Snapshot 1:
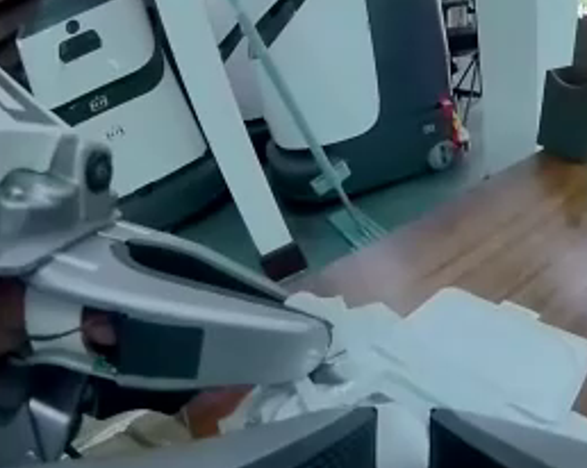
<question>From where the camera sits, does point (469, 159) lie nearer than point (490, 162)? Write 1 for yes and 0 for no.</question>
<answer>0</answer>
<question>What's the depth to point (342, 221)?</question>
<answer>Point (342, 221) lies at roughly 117.7 centimeters from the camera.</answer>
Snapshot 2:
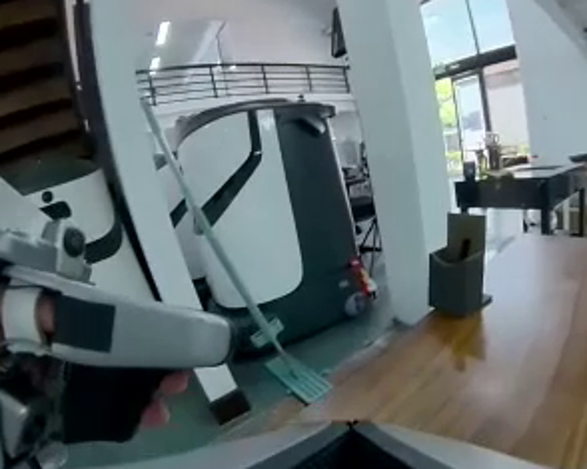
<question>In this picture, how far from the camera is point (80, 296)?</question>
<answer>Along the camera's viewing axis, point (80, 296) is 11.4 centimeters out.</answer>
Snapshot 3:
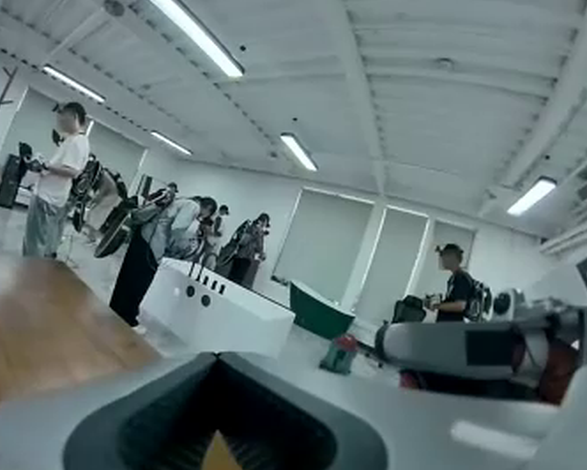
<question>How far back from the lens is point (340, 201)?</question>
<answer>Along the camera's viewing axis, point (340, 201) is 480.2 centimeters out.</answer>
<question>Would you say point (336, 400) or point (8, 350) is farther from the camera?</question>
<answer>Seen from the camera, of point (336, 400) and point (8, 350) the further one is point (8, 350).</answer>
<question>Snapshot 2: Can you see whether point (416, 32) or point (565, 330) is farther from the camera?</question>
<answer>Between point (416, 32) and point (565, 330), the greater distance from the camera belongs to point (416, 32).</answer>
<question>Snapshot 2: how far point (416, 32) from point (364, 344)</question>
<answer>Going straight from point (416, 32) to point (364, 344) covers 122.5 centimeters.</answer>
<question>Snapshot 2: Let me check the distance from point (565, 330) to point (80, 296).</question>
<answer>Going straight from point (565, 330) to point (80, 296) covers 51.7 centimeters.</answer>
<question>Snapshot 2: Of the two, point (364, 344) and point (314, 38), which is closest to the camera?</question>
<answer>For point (364, 344) versus point (314, 38), closer to the camera is point (364, 344).</answer>
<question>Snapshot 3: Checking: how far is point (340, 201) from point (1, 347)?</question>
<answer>Taking depth into account, point (340, 201) and point (1, 347) are 478.1 centimeters apart.</answer>
